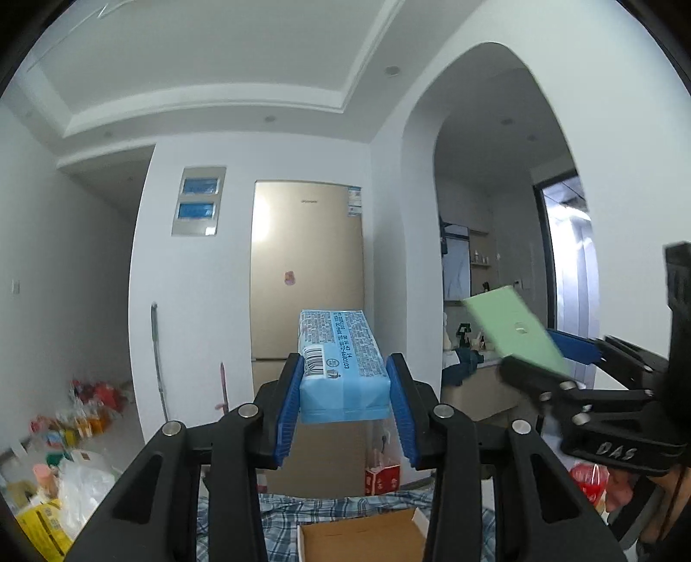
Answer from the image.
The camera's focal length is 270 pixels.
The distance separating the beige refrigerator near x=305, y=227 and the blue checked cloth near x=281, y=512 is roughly 42.5 inches.
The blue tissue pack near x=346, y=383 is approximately 1.4 inches in width.
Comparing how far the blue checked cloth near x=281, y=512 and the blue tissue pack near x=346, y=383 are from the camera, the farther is the blue checked cloth.
